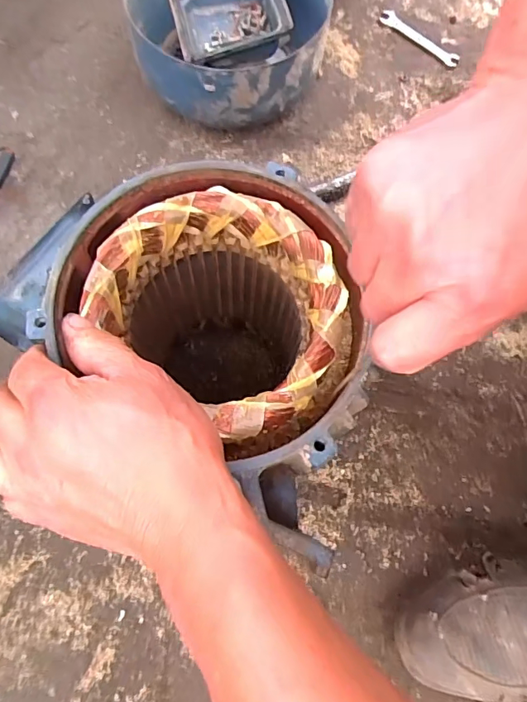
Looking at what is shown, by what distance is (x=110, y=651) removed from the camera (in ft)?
1.301

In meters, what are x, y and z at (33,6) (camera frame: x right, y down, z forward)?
(-0.296, -0.443, 0.620)

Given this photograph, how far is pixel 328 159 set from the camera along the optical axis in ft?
1.859

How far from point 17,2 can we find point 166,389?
66.8cm

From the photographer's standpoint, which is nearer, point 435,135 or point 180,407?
point 435,135

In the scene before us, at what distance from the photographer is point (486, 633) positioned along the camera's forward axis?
1.241ft

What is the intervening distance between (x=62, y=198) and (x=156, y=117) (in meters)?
0.150

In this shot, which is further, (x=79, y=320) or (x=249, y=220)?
(x=249, y=220)

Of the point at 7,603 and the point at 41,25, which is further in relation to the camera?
the point at 41,25

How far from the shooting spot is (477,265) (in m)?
0.170

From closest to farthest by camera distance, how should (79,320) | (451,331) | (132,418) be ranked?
(451,331)
(132,418)
(79,320)

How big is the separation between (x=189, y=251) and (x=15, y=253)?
0.284m

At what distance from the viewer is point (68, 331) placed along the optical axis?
9.45 inches

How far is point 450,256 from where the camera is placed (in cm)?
17.3

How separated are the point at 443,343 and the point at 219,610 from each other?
0.132 metres

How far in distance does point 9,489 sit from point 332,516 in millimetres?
305

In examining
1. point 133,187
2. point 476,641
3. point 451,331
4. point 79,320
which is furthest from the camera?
point 476,641

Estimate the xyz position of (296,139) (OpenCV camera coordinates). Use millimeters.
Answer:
(39, -250, 572)

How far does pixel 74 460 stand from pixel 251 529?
8.0 centimetres

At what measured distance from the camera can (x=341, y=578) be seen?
0.430m

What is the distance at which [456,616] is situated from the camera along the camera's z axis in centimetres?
38.7

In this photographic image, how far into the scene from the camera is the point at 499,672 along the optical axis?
1.222ft

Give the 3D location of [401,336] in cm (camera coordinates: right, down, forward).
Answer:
(5.4, -0.6, 19.1)
